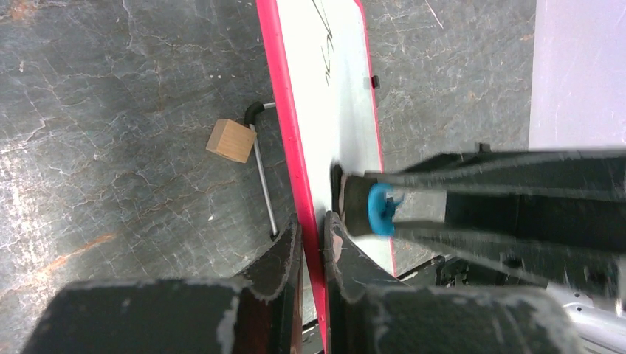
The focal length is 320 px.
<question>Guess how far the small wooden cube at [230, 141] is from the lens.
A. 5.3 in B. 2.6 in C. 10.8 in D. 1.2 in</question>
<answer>C.</answer>
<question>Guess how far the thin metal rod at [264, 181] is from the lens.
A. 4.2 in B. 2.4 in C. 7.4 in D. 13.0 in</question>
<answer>D.</answer>
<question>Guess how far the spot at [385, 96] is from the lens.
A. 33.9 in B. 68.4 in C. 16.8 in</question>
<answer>C.</answer>
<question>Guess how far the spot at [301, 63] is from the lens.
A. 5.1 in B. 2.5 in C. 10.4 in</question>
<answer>A.</answer>
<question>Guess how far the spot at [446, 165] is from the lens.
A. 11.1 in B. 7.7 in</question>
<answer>B.</answer>
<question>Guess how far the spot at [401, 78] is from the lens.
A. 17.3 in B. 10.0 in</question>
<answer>A.</answer>
